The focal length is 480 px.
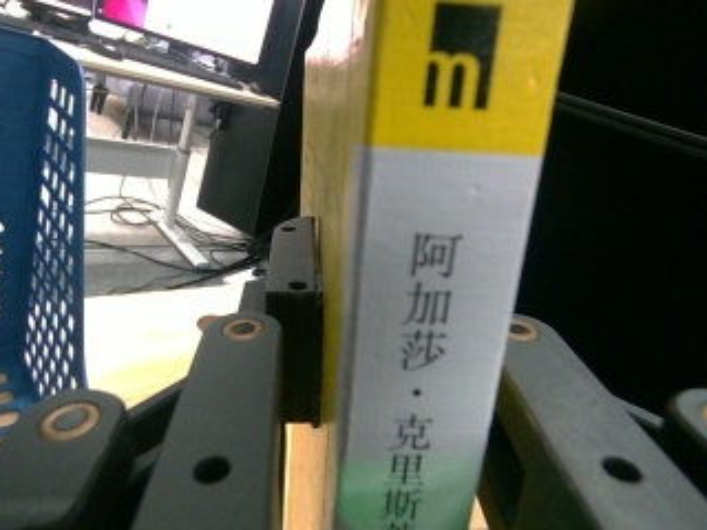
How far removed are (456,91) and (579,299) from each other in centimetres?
128.1

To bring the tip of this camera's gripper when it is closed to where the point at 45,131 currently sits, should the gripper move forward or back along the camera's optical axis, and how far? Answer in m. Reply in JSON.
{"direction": "forward", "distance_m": 0.199}

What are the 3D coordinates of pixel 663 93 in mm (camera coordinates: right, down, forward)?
(672, -372, 1079)

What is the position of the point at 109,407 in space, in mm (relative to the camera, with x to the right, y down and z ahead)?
(-31, 18, 59)

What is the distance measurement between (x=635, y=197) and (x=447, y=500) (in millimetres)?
1231

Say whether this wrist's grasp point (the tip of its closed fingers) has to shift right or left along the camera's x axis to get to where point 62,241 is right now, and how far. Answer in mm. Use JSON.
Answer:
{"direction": "left", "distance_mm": 191}

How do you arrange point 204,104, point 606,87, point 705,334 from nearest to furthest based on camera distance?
point 705,334
point 606,87
point 204,104

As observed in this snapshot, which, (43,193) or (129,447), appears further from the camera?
(43,193)

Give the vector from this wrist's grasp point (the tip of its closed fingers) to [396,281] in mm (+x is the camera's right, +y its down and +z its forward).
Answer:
(3, -6, -59)

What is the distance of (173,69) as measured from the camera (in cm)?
171.0

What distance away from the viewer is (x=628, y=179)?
3.669 ft

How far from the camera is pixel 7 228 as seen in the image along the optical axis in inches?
13.44

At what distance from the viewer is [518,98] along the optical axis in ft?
0.164

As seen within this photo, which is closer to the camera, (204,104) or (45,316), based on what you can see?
(45,316)

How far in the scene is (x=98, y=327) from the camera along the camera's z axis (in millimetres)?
480

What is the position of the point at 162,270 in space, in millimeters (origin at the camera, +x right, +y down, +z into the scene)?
(-765, 22, 1871)

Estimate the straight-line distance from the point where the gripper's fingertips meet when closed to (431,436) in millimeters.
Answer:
55

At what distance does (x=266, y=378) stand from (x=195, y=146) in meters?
3.145

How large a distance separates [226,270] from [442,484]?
6.767ft

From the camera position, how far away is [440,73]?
48 millimetres

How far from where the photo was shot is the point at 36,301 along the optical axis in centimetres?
35.0

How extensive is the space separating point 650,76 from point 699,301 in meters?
0.501

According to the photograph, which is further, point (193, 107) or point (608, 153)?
point (193, 107)

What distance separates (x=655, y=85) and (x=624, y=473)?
127.7 cm

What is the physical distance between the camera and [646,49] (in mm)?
1088

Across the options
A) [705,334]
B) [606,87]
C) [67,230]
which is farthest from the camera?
[606,87]

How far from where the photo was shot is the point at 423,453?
0.062 meters
